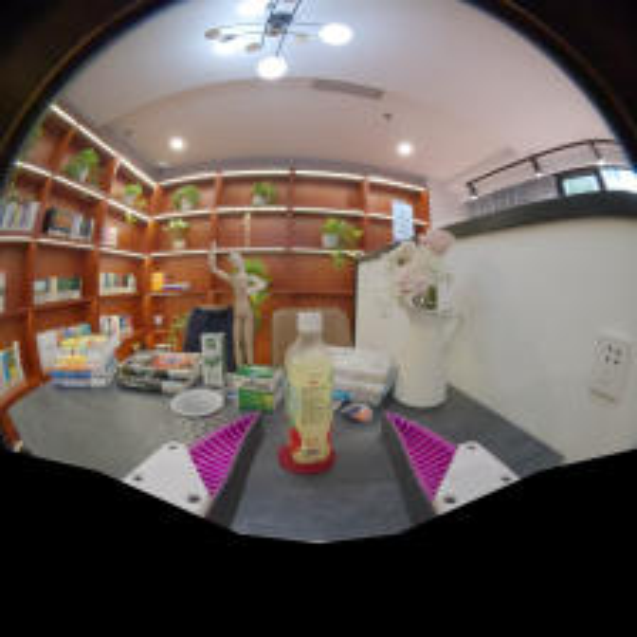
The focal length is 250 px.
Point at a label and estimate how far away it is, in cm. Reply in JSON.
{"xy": [311, 391], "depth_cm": 27.6}
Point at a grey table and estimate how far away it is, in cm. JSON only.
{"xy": [314, 499], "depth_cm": 24.4}
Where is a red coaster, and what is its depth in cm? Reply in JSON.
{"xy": [308, 467], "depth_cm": 29.7}
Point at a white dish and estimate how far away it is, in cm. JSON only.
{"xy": [197, 405], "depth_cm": 33.0}
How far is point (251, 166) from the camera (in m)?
2.243
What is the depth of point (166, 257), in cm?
234.0
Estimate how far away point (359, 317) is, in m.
1.463
